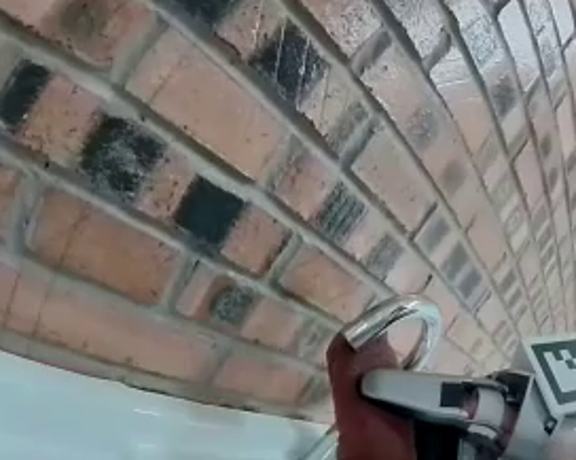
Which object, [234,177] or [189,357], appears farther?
[189,357]

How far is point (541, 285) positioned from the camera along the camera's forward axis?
55.7 cm

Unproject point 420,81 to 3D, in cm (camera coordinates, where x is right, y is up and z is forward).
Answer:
(11.6, 14.5, 28.8)

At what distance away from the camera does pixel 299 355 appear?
1.088 feet

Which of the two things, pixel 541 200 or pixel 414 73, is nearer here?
pixel 414 73

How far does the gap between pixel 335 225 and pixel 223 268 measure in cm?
10.8

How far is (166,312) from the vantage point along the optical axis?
25.8 centimetres

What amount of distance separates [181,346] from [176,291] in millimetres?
54

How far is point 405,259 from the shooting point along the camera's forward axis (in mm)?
353

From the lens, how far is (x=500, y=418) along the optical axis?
0.158 meters

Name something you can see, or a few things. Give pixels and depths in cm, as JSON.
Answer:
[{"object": "faucet", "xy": [401, 321], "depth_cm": 24.2}, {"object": "cloth", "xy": [367, 408], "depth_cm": 19.9}]

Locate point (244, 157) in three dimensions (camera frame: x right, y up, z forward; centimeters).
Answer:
(-3.2, 5.4, 25.0)

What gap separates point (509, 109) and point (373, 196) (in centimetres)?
22.3

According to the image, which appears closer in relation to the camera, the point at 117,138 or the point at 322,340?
the point at 117,138

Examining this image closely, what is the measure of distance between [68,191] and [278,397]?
0.289 metres

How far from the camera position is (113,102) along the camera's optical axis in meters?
0.205

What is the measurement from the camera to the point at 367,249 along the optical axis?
1.066 ft

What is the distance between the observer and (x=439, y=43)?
281 mm
